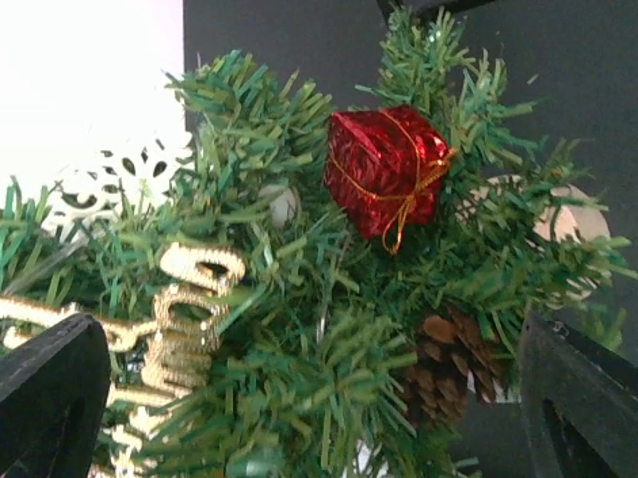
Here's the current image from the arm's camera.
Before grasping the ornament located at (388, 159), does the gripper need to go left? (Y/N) N
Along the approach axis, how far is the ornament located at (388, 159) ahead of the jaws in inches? approximately 3.3 in
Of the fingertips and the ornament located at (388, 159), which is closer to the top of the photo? the ornament located at (388, 159)
